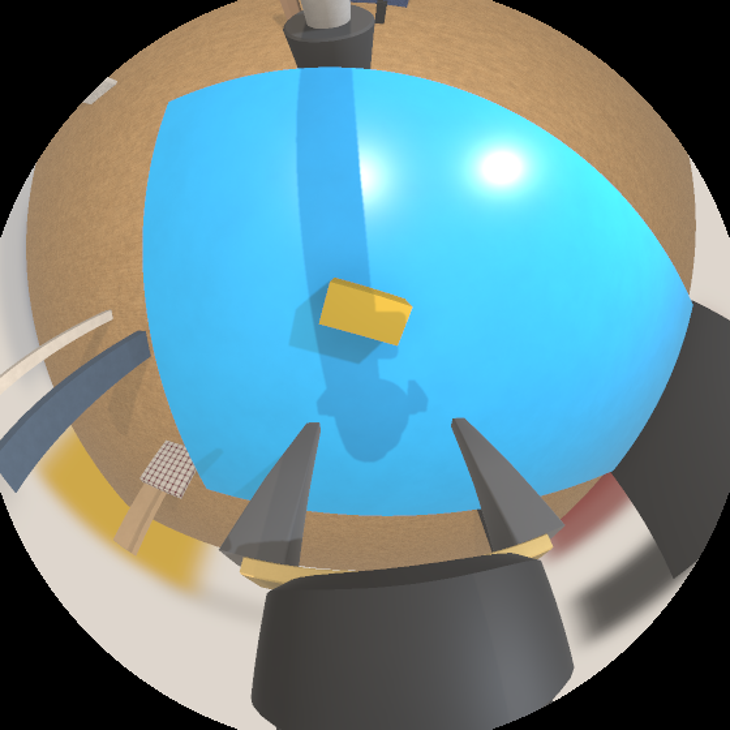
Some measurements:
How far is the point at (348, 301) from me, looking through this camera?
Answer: 0.174 meters, roughly.
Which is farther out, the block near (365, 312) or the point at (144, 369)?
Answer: the point at (144, 369)
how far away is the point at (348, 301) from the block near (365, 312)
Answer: Looks like 0.015 meters.
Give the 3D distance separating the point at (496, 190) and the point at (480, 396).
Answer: It's about 0.221 meters.
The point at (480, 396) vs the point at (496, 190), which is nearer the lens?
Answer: Closer: the point at (496, 190)
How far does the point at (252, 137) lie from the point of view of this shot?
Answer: Roughly 0.128 meters.
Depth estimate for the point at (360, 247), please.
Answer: About 0.184 meters from the camera.
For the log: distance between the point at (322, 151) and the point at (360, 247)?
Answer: Straight line: 0.095 meters.
